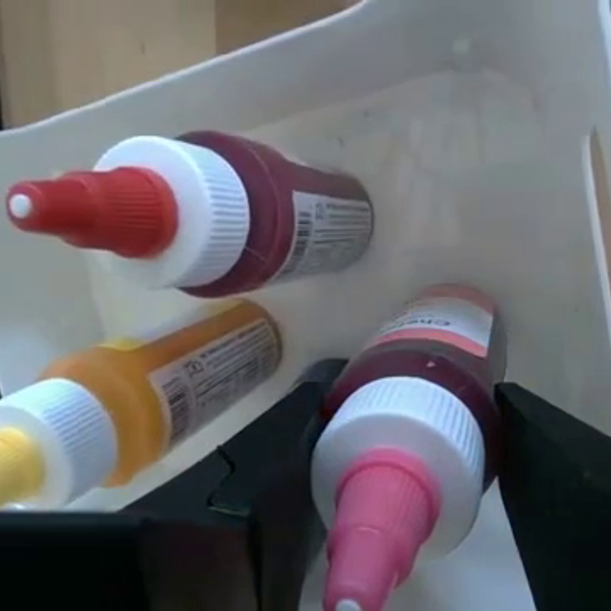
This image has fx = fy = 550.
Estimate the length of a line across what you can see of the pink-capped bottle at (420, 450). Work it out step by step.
Actual span ~ 3.0 cm
Endpoints: (316, 442), (497, 456)
Span in the image = sqrt((497 - 316)**2 + (456 - 442)**2) = 182 px
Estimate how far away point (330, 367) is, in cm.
19.1
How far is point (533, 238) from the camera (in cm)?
17.3
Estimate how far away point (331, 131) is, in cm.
18.1
